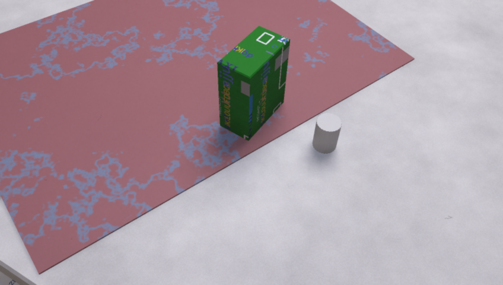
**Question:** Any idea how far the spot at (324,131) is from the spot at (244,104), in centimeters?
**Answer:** 6.1

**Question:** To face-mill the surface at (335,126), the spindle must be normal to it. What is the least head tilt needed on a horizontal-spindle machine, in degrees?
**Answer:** 89

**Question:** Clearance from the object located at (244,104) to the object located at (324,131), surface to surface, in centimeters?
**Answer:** 4.0

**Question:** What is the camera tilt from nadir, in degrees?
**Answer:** 40

